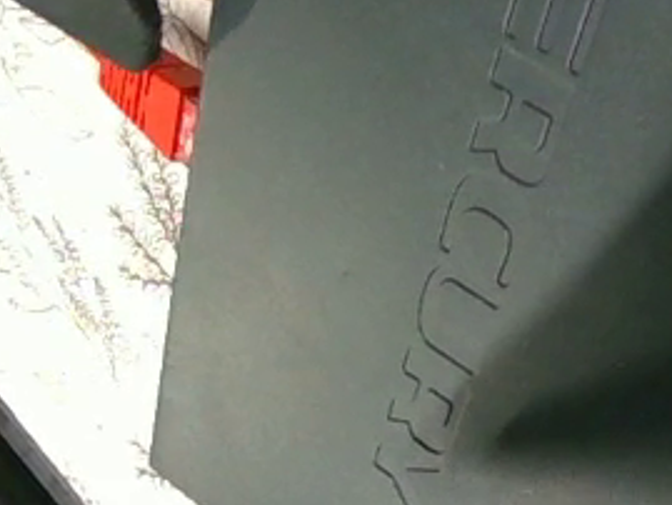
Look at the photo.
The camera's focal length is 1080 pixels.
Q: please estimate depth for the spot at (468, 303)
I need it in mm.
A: 141
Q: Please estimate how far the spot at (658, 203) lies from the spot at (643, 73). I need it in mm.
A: 14
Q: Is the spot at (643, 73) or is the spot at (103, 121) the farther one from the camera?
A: spot at (103, 121)
